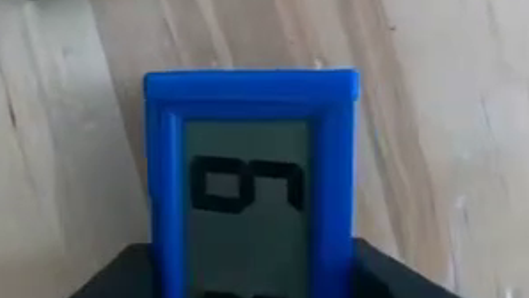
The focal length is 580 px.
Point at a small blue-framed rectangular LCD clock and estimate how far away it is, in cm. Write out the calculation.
Location: (251, 130)
Opposite edges: (155, 252), (350, 252)
Apparent span = 350 − 155 = 195 px
True span ≈ 3.0 cm
Distance from the camera = focal length × true span ÷ apparent span = 580 × 3.0 ÷ 195 = 8.9 cm
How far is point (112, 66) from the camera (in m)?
0.099
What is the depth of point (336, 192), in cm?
8.9
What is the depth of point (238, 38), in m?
0.099
